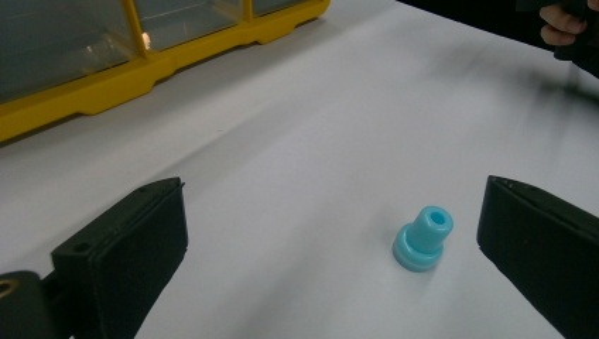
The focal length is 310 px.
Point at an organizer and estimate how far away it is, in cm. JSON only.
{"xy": [91, 51], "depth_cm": 22.7}
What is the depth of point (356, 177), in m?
0.223
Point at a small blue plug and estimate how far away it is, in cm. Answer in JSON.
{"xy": [421, 236], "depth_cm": 16.2}
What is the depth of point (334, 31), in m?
0.388
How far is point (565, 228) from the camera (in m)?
0.066
